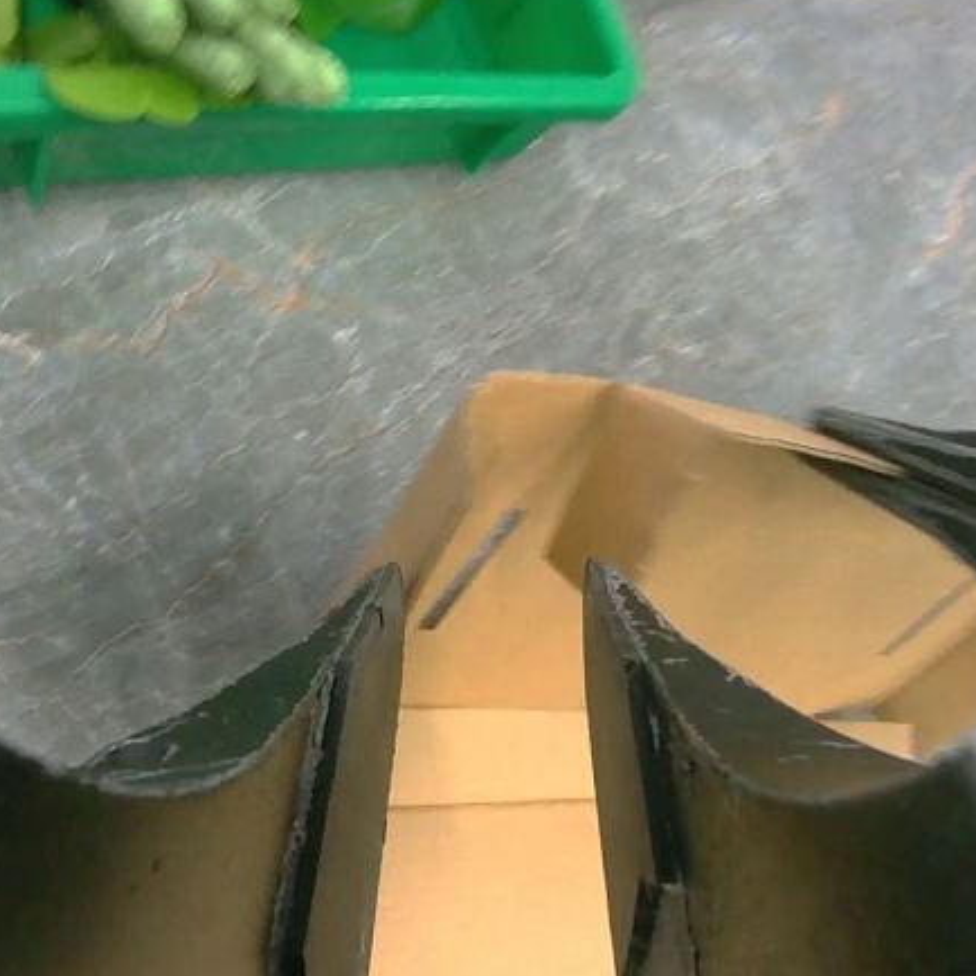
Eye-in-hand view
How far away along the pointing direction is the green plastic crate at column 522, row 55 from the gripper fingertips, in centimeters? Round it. 26 cm
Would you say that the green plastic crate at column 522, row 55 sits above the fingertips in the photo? yes
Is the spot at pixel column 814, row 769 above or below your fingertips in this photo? below
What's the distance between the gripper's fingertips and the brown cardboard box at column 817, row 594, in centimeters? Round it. 15 cm
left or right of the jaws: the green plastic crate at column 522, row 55 right
